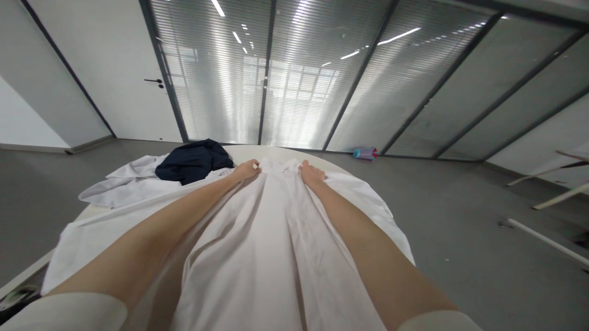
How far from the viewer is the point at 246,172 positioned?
43.7 cm

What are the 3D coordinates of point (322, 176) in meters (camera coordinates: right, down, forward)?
(0.091, 0.051, 0.522)

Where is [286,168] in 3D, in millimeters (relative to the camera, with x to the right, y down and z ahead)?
(-32, 17, 555)

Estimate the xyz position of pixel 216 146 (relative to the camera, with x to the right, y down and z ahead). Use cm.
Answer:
(-33.6, -10.6, 60.2)

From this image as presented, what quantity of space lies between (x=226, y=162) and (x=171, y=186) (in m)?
0.19

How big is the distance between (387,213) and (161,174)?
26.38 inches

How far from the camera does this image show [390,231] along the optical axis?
0.38 m

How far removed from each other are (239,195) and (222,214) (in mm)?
76

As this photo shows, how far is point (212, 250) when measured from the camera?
0.786 feet

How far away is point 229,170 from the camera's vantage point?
19.29 inches

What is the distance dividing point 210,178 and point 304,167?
0.31m

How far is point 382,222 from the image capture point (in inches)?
15.89

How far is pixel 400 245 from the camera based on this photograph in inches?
13.87

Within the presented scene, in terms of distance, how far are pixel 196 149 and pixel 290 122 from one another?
600.0cm

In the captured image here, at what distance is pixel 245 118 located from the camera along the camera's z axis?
5052 mm

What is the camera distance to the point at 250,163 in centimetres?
48.2

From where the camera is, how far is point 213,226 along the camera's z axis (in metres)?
0.27
